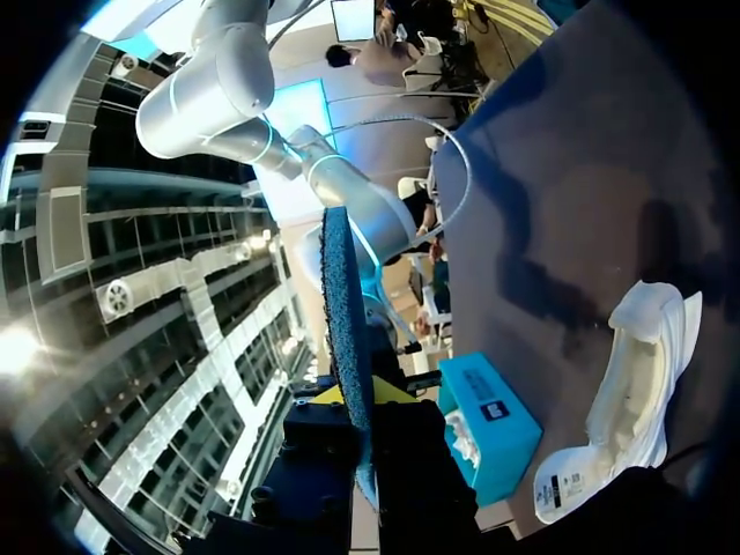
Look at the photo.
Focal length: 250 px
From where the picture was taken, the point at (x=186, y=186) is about 3.7 m away.
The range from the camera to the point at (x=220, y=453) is 3.3 m.
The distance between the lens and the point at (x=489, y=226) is 0.5 m.
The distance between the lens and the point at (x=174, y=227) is 3.8 m.
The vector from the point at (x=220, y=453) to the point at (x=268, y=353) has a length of 3.1 m.
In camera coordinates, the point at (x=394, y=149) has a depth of 1.8 m.
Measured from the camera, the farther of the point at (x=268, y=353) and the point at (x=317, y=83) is the point at (x=268, y=353).
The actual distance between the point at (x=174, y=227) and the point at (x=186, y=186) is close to 0.9 m.
